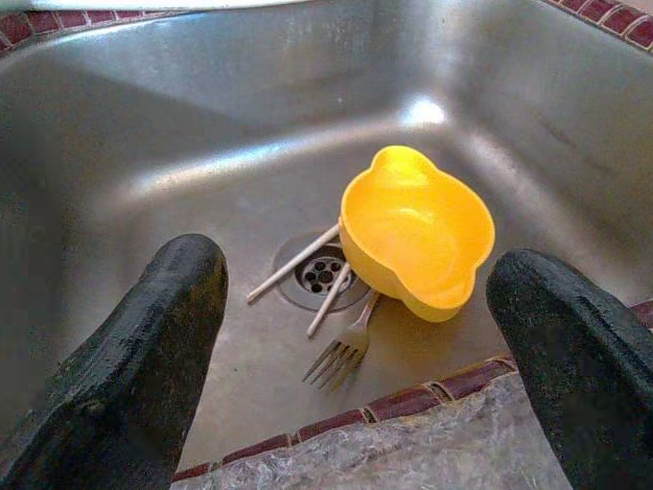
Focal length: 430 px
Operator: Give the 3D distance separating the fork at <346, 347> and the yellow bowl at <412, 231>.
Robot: approx. 9.3 cm
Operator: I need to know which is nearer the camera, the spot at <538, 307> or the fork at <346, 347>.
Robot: the spot at <538, 307>
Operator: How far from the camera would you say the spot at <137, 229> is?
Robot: approx. 34.7 cm
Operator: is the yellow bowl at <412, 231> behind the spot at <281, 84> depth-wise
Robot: no
